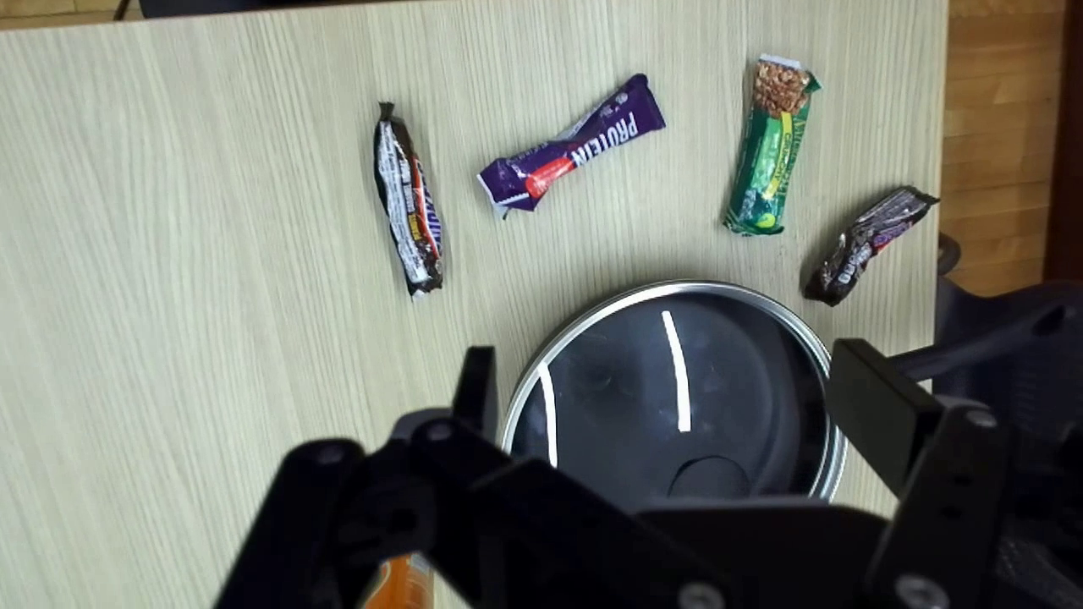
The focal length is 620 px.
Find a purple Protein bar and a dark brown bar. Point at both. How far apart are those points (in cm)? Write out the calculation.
Purple Protein bar: pixel (574, 145), depth: about 43.6 cm
Dark brown bar: pixel (872, 244), depth: about 51.7 cm
Difference in the image plane: about 26.1 cm
Depth difference = 51.7 - 43.6 = 8.1 cm
Distance = sqrt(difference in the image plane^2 + depth difference^2) = sqrt(26.1^2 + 8.1^2) = 27.3 cm
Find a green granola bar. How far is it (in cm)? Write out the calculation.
Location: (771, 147)
Edge pixels: (754, 235), (791, 60)
Size in the image = sqrt((791 - 754)^2 + (235 - 60)^2) = 179 px
True size: about 13.4 cm
Distance = focal length * true size / size in the image = 620 * 13.4 / 179 = 46.4 cm
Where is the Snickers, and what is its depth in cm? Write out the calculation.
Location: (410, 207)
Edge pixels: (380, 116), (434, 289)
Size in the image = sqrt((434 - 380)^2 + (289 - 116)^2) = 181 px
True size: about 12.4 cm
Distance = focal length * true size / size in the image = 620 * 12.4 / 181 = 42.5 cm
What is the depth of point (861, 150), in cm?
51.0
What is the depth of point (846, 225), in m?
0.522
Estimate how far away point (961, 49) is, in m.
1.292
